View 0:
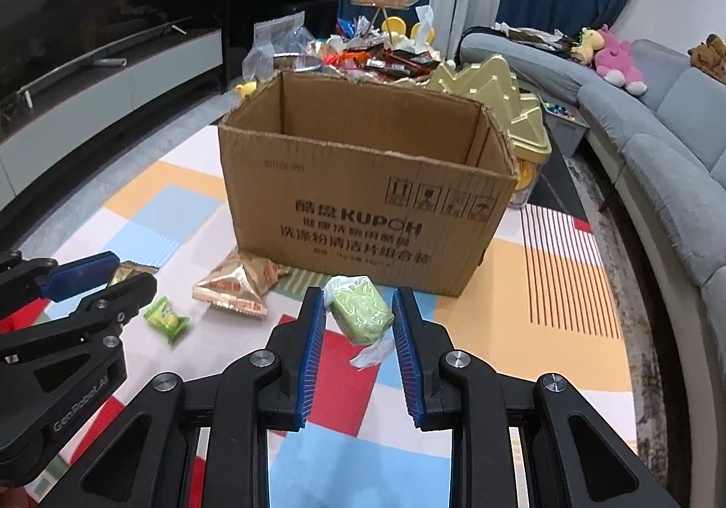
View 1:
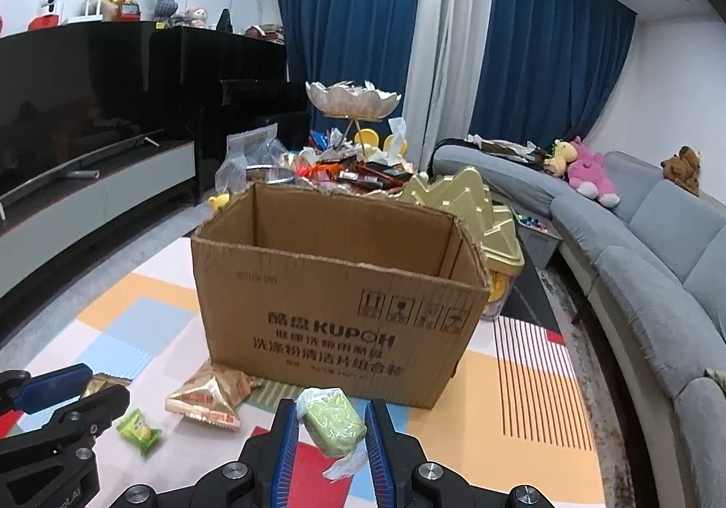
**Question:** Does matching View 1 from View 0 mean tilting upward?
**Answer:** yes

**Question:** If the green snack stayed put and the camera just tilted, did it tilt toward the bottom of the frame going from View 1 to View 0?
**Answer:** yes

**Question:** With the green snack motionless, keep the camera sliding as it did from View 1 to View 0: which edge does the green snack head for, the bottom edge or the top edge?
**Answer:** the top edge

